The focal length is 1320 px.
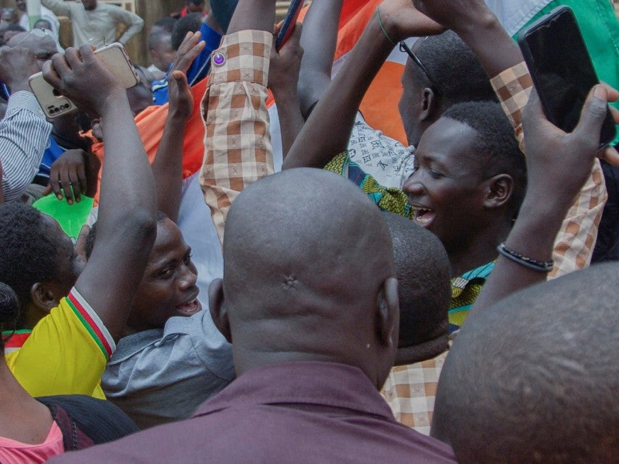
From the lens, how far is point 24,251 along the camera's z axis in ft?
10.4

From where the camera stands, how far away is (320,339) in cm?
184

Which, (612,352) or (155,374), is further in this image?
(155,374)

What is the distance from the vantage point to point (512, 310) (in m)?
1.43

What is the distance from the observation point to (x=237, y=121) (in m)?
3.11

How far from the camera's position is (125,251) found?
9.79 ft

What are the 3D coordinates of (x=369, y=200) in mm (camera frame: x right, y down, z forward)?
(89, -47, 1961)

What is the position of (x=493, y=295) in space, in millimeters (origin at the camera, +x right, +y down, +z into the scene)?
(334, 116, 2390)

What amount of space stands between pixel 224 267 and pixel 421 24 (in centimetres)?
142

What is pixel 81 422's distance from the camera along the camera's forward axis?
104 inches

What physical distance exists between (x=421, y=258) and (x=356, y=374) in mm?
727

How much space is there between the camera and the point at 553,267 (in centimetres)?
267

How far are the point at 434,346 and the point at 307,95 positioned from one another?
1.47 meters

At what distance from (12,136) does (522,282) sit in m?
2.92

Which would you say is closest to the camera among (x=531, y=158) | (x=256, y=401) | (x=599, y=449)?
(x=599, y=449)

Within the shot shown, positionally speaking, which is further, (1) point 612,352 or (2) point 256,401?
(2) point 256,401

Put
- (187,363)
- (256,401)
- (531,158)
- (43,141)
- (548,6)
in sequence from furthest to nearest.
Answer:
1. (43,141)
2. (548,6)
3. (187,363)
4. (531,158)
5. (256,401)

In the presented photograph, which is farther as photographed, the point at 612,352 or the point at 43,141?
the point at 43,141

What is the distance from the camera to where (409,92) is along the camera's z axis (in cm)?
371

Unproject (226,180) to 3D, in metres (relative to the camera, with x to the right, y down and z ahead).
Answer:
(-0.19, -0.12, 3.05)

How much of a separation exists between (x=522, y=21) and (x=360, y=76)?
3.48ft

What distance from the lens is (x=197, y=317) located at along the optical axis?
10.2 feet

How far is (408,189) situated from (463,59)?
2.11 feet
